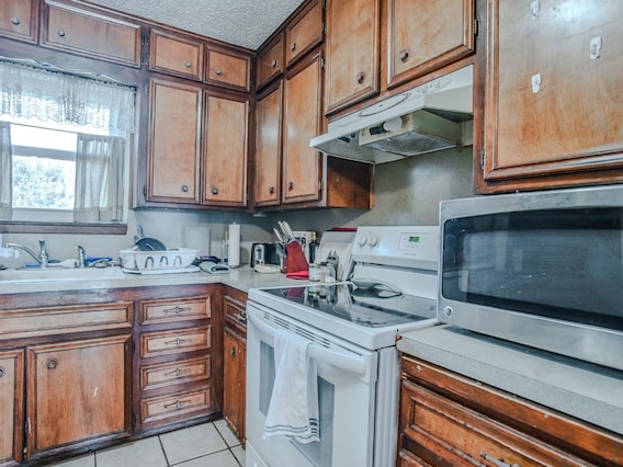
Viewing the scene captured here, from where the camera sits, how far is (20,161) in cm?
214

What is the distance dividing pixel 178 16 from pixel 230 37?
36 cm

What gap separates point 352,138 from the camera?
65.0 inches

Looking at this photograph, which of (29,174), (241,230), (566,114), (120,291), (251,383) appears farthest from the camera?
(241,230)

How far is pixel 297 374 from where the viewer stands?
3.75 ft

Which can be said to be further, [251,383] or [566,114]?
[251,383]

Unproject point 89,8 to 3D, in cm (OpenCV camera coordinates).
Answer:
(-128, -129, 203)

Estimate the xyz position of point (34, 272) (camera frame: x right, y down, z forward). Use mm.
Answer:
(-1555, 218, 1987)

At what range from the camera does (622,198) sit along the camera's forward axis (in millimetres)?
665

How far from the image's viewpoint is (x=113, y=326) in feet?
5.87

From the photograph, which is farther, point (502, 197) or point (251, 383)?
point (251, 383)

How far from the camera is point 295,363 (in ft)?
3.78

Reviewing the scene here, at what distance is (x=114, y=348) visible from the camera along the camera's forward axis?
5.88 feet

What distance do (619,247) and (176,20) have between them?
2.45m

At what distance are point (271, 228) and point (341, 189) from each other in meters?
1.16

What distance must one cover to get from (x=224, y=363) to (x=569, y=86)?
196 cm

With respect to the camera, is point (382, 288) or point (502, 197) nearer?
point (502, 197)

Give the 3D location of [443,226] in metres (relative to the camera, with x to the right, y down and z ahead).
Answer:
(0.37, -0.02, 1.01)

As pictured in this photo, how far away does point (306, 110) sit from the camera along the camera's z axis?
1.98 m

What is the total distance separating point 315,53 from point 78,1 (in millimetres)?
1382

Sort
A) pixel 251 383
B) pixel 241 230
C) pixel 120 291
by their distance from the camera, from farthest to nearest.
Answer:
1. pixel 241 230
2. pixel 120 291
3. pixel 251 383

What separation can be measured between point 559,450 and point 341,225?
161 cm

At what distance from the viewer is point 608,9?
2.54ft
